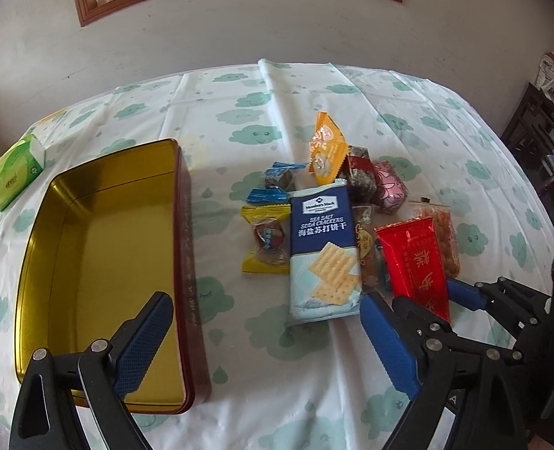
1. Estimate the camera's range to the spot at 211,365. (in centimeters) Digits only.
15.5
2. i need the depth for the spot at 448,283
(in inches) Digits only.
6.3
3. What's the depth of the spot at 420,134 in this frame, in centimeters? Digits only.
32.6
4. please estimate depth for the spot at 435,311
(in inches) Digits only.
6.1
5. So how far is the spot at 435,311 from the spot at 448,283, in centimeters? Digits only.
2.7
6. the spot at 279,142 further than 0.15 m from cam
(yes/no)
Yes.
